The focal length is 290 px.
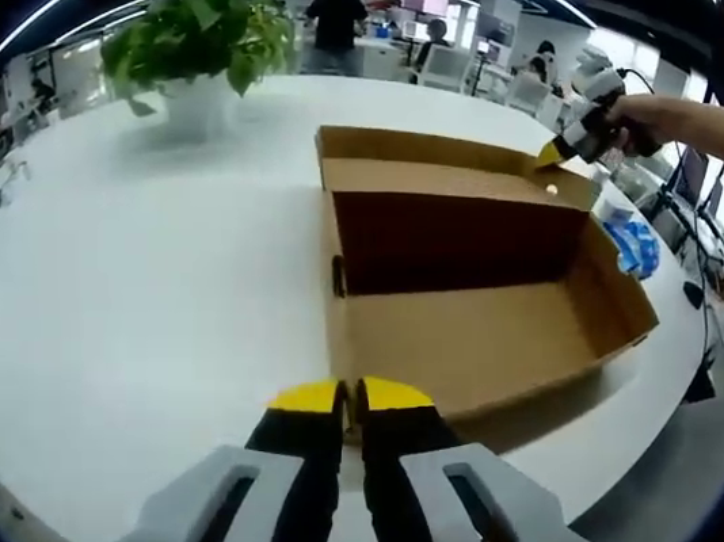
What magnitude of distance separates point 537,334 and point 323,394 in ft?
0.734

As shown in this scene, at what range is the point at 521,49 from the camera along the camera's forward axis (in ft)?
12.582

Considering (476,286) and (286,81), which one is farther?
(286,81)

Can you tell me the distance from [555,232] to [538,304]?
0.076 metres

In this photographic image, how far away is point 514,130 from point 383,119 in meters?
0.469

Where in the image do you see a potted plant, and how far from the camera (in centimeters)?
(195, 45), 26.0 centimeters

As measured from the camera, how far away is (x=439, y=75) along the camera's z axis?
2.085 meters

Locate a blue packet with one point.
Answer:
(629,244)

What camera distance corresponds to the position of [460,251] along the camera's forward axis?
0.243 m

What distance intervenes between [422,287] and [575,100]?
197.61 inches

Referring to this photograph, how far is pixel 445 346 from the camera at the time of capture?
21.4cm

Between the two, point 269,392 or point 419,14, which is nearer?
point 269,392

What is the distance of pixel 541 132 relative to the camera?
0.814m

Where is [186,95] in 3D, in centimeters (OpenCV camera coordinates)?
(-29.0, -28.6, 34.1)

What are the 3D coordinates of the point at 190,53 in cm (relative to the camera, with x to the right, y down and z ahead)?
(-24.6, -30.9, 26.6)

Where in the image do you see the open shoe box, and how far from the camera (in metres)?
[477,296], 0.253 metres

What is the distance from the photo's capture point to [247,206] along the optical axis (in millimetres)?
311

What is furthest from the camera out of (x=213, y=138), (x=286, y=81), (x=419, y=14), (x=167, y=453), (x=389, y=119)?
(x=419, y=14)

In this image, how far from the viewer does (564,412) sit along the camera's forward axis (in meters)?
0.184

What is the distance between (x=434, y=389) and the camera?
18.8 cm
